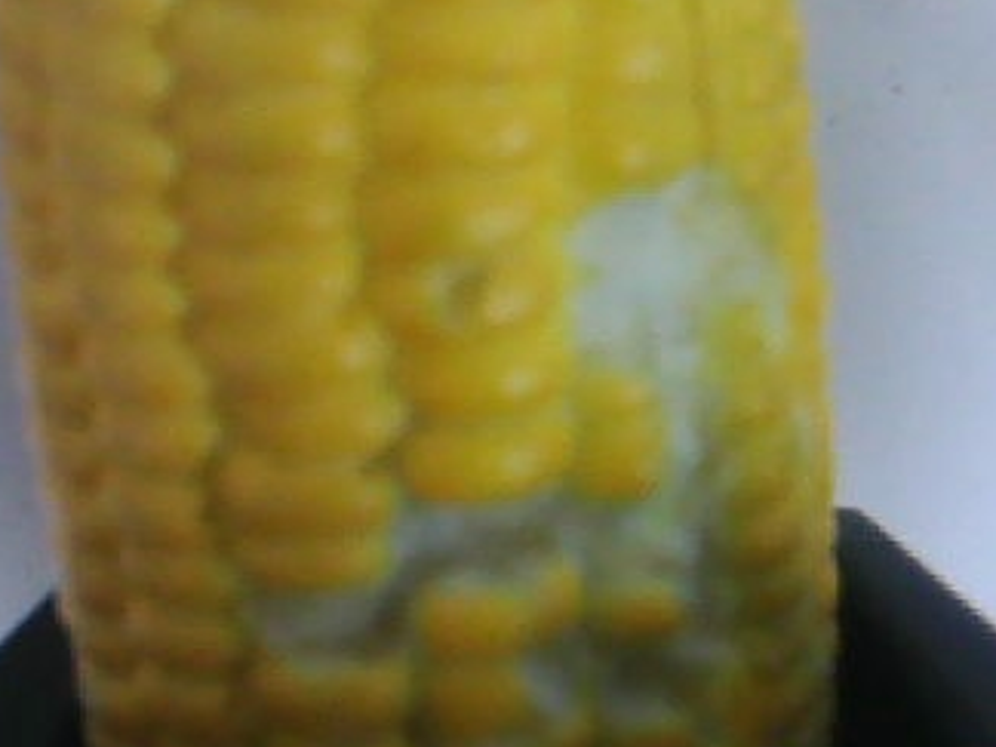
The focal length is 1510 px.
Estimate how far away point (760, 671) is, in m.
0.087
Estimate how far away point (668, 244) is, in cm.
8.1
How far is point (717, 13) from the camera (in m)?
0.082
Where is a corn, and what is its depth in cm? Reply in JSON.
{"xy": [401, 102], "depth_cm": 7.7}
